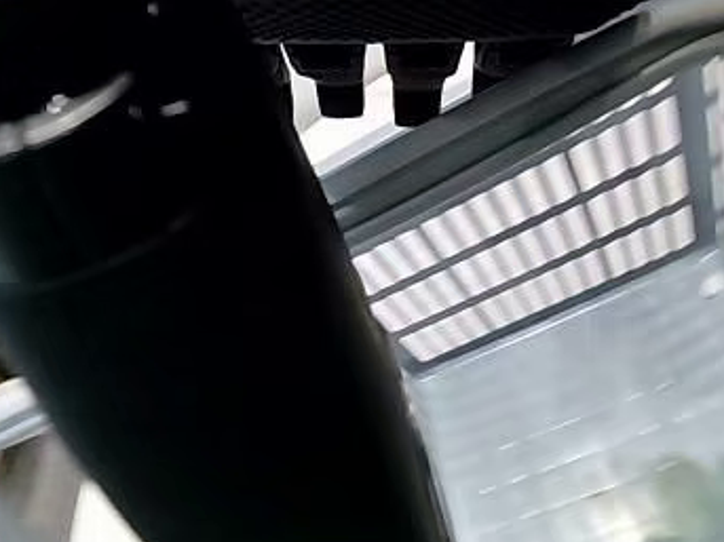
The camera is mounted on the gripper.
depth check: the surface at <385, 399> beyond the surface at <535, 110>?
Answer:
No.
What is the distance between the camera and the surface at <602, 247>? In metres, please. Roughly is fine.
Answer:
0.37
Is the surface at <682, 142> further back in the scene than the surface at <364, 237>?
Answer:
Yes.
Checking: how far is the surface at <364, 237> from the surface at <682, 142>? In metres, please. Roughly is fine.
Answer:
0.26
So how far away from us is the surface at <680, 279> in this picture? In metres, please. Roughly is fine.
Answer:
0.39
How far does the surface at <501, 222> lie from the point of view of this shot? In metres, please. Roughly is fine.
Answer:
0.35
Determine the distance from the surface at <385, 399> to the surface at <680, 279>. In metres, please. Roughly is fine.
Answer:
0.37
